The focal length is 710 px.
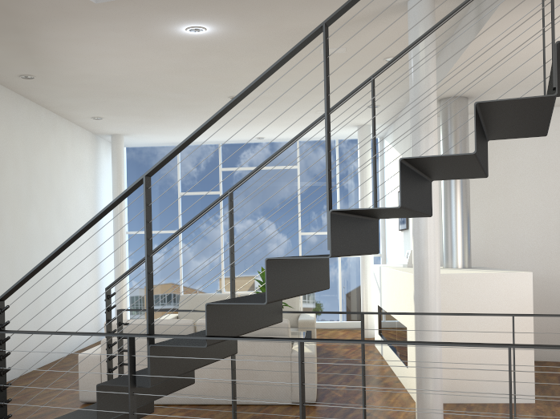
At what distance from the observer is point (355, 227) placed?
290cm

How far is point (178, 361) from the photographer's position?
296 cm

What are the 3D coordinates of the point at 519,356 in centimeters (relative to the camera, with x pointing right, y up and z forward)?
(154, -95, 463)

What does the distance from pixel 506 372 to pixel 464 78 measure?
205 centimetres

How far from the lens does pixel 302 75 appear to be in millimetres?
5755

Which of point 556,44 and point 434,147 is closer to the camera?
point 556,44

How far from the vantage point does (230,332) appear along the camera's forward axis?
9.45 ft

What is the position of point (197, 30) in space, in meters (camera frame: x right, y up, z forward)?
(-0.51, 1.11, 4.48)

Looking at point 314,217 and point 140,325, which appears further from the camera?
point 314,217

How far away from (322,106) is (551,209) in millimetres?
2290

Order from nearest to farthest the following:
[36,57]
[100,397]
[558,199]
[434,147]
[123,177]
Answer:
[100,397]
[434,147]
[36,57]
[558,199]
[123,177]

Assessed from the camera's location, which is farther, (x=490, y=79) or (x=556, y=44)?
(x=490, y=79)

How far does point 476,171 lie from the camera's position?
9.65 ft

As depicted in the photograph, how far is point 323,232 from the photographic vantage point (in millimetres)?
9126

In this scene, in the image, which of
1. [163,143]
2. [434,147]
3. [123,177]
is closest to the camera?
[434,147]

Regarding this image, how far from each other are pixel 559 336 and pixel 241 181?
3.92 metres

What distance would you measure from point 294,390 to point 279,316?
1.31 metres

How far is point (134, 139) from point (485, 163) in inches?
247

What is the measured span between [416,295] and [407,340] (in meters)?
1.07

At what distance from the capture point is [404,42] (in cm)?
493

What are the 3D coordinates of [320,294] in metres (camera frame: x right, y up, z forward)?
(0.52, -1.09, 9.12)

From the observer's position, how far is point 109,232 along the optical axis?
8658 mm

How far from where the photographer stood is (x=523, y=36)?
164 inches
